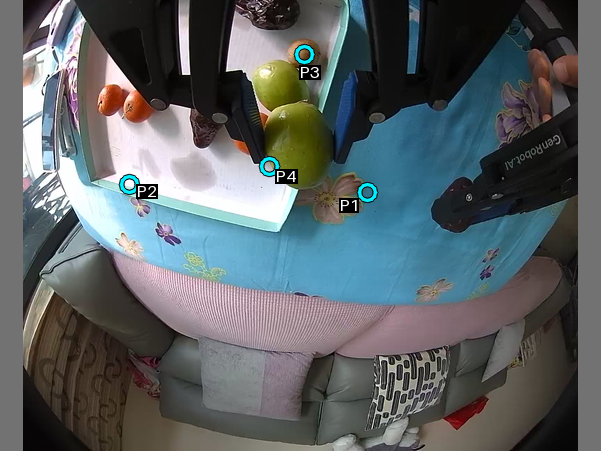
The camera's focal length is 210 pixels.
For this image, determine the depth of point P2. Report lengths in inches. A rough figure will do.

Around 8in.

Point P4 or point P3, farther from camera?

Point P4.

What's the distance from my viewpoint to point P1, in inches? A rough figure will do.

Around 9in.

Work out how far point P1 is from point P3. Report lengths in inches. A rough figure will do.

Around 6in.

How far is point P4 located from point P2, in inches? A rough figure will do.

Around 8in.

